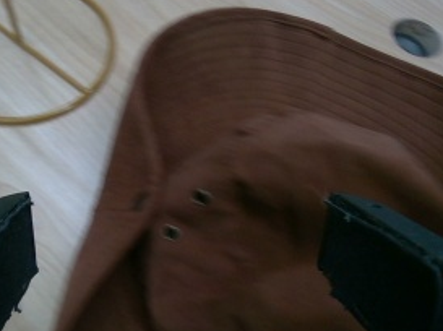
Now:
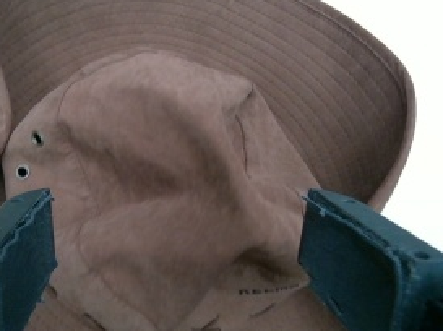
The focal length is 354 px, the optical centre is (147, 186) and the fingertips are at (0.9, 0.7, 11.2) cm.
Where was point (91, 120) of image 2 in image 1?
[270, 177]
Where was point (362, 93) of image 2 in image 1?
out of view
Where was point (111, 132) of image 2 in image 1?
[296, 189]
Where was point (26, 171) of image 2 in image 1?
[176, 232]
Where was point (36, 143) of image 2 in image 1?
[199, 203]
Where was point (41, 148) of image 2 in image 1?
[203, 208]
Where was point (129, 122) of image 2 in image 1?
[318, 178]
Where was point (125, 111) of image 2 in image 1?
[313, 166]
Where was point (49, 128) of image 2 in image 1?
[217, 186]
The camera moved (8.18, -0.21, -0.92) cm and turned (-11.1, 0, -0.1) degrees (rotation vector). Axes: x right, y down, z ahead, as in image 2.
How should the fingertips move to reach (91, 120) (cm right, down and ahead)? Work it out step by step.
Same point in image 1: (270, 177)
Lens distortion: small
Without the rotation = (270, 177) rotated by (11.1, 0, 0.1) degrees = (273, 107)
Shift in x = 273 − 91 = 182 px
Pixels from centre = 273 − 147 = 126 px
Depth = (focal length × move right − pixels from centre × move ahead) ÷ shift = (354 × 8.18 − 126 × (-0.92)) ÷ 182 = (2895.72 − (-115.92)) ÷ 182 = 3011.64 ÷ 182 = 16.5 cm
Right of the camera = (x − centre x) × depth ÷ focal length = (91 − 147) × 16.5 ÷ 354 = -2.6 cm
Down from the camera = (y − centre y) × depth ÷ focal length = (120 − 186) × 16.5 ÷ 354 = -3.1 cm
From the fingertips = (right, down, depth) − fingertips = (-2.6, -3.1, 16.5) − (0.9, 0.7, 11.2) = (-3.5, -3.8, 5.3) cm
Would closing now pinch that exact spot? no
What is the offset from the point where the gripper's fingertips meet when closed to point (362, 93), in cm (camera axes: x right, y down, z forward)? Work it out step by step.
Same point in image 1: out of view, so can't triangulate
Depth by eye ≈ 22.1 cm
Right of the camera ≈ 13.6 cm
Down from the camera ≈ -5.9 cm
From the fingertips = (right, down, depth) − fingertips = (13.6, -5.9, 22.1) − (0.9, 0.7, 11.2) = (12.7, -6.6, 10.9) cm
Would closing now pinch that exact spot? no
